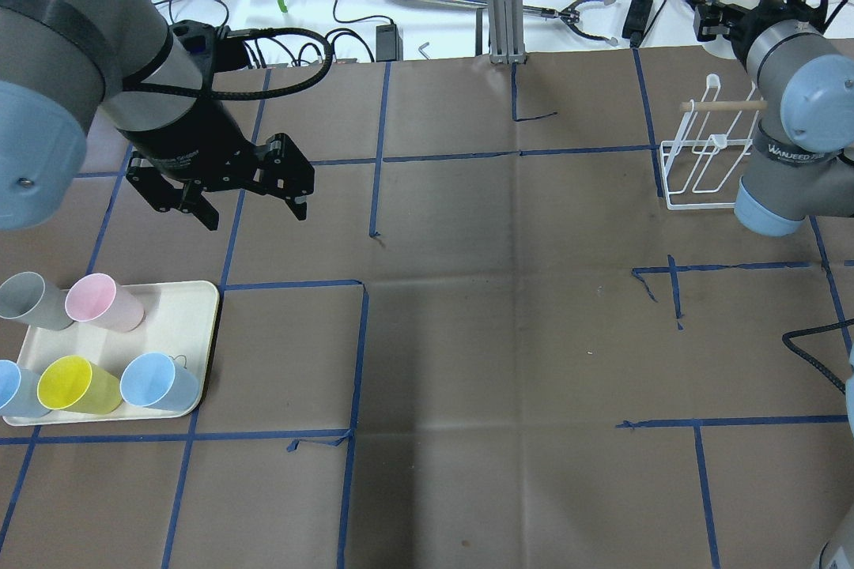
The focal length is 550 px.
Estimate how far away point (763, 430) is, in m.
0.767
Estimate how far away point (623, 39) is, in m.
1.176
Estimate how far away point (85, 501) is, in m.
0.776
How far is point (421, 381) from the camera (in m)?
0.824
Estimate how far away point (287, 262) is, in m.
0.914
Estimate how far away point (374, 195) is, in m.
0.961
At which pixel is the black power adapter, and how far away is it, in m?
(388, 42), 1.210 m
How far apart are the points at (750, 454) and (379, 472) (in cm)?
51.1
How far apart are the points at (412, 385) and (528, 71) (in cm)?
63.0
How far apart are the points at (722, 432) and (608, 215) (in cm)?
37.7
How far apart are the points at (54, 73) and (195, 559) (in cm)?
68.8
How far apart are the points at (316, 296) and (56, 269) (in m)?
0.467
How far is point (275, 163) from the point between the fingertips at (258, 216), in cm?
11.0
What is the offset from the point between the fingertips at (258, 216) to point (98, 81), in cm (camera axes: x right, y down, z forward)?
2.5, -4.4, -25.8
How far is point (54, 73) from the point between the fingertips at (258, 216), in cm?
29.3
